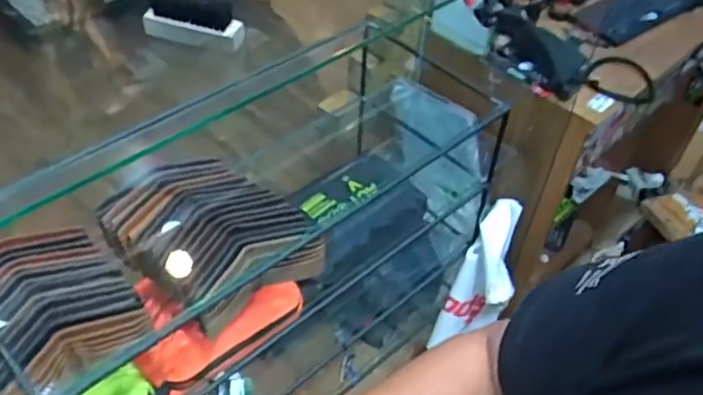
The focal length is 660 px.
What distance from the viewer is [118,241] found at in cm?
98.6

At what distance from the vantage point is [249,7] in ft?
9.26

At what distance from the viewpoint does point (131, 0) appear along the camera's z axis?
233.2 cm

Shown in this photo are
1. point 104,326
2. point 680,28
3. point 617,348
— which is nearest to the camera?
point 617,348

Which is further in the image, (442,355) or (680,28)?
(680,28)

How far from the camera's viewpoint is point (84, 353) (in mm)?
862

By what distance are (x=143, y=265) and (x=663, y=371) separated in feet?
2.78

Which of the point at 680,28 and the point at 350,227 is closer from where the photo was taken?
the point at 350,227

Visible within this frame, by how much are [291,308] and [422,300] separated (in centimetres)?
43.5

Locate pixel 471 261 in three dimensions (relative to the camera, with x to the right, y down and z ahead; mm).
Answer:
(237, 128, 1317)

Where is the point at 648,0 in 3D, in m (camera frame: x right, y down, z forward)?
(0.697, -0.463, 1.562)

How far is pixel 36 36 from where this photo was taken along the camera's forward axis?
8.412 feet

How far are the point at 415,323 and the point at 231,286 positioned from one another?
695 mm

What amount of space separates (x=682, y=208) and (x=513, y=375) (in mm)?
1236

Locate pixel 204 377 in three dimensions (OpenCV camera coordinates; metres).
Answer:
(-0.239, 0.292, 1.079)

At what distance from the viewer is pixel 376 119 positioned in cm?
146.2

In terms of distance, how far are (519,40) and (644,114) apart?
36.7 cm

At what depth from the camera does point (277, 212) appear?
100.4 cm

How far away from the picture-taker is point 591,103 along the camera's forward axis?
129.4cm

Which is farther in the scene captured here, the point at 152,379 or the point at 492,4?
the point at 492,4

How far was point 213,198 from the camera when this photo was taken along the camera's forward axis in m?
1.03

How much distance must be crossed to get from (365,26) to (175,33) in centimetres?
60.7

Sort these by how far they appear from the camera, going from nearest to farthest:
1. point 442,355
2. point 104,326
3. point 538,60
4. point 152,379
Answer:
point 442,355, point 104,326, point 152,379, point 538,60
